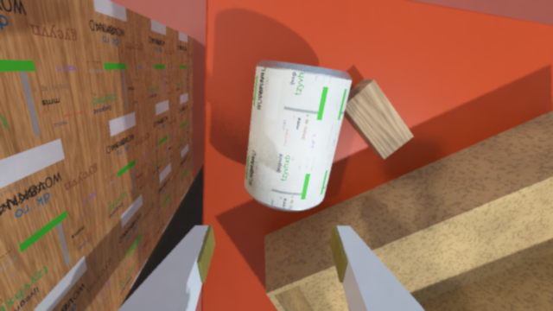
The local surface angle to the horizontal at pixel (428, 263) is 0°.
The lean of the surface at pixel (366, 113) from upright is 90°.
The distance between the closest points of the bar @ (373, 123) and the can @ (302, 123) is 0.009 m.
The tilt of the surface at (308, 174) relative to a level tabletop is 17°.
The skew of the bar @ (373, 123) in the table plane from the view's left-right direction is 48°.
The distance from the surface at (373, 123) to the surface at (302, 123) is 0.094 m.
